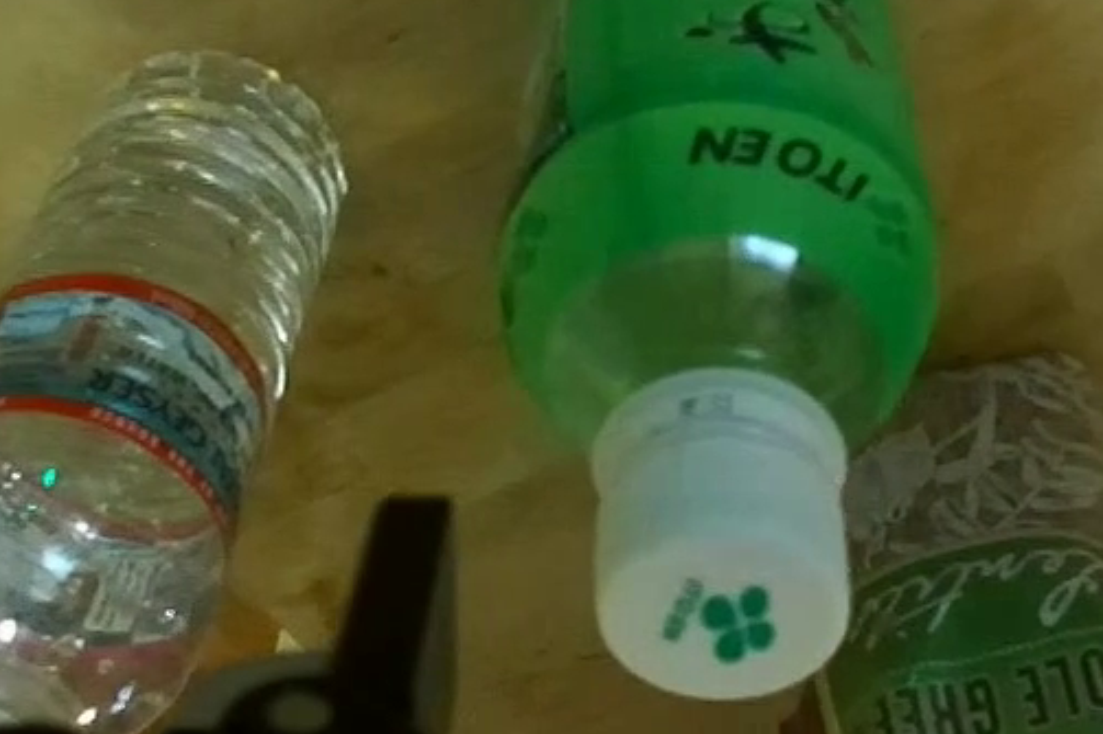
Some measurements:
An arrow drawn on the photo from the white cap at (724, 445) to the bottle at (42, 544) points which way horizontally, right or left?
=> Left
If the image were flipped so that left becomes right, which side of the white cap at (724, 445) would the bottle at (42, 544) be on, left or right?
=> Right
